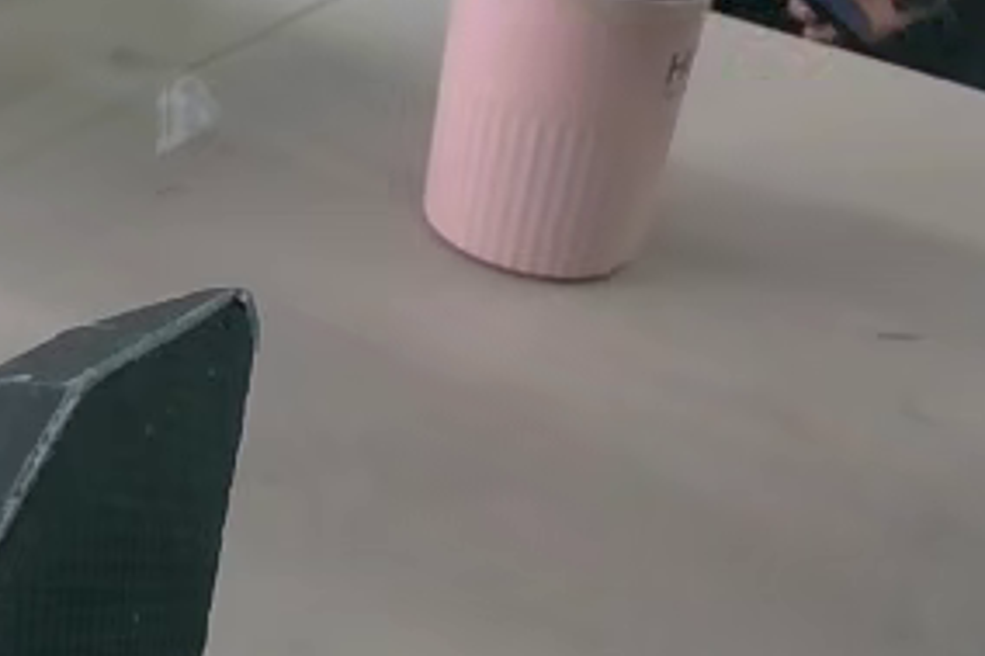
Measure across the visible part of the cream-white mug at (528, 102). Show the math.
Real size ~ 7.3 cm
Edge pixels: (440, 80), (672, 138)
Size in the image = sqrt((672 - 440)**2 + (138 - 80)**2) = 239 px
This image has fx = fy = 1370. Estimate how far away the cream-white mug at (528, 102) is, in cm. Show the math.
Distance from the camera = focal length * real size / size in the image = 1370 * 7.3 / 239 = 41.8 cm
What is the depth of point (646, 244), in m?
0.47
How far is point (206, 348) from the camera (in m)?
0.09
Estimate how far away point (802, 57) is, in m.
0.73
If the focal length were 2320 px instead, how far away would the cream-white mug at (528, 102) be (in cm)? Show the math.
Distance from the camera = focal length * real size / size in the image = 2320 * 7.3 / 239 = 70.9 cm
